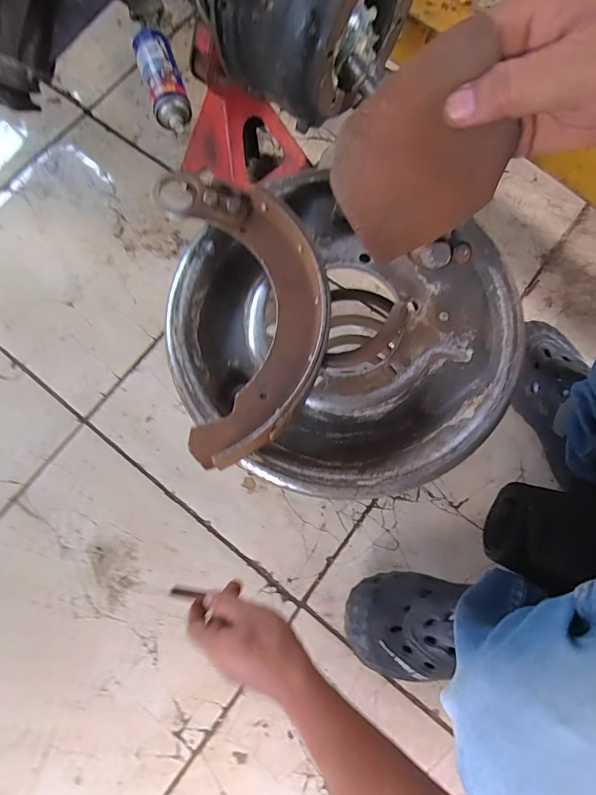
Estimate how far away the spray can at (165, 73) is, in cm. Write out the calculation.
Opposite edges: (144, 26), (180, 133)
Actual size across the view ≈ 19.4 cm
Size in the image = √((180 - 144)² + (133 - 26)²) = 113 px
Focal length ≈ 420 px
Distance from the camera = focal length · actual size / size in the image = 420 · 19.4 / 113 = 72.1 cm
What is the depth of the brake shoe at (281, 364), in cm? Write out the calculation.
Opposite edges: (182, 172), (223, 470)
Actual size across the view ≈ 21.8 cm
Size in the image = √((223 - 182)² + (470 - 172)²) = 301 px
Distance from the camera = focal length · actual size / size in the image = 420 · 21.8 / 301 = 30.4 cm
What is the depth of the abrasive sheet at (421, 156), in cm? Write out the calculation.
Opposite edges: (329, 179), (501, 57)
Actual size across the view ≈ 11.7 cm
Size in the image = √((501 - 329)² + (179 - 57)²) = 211 px
Distance from the camera = focal length · actual size / size in the image = 420 · 11.7 / 211 = 23.3 cm
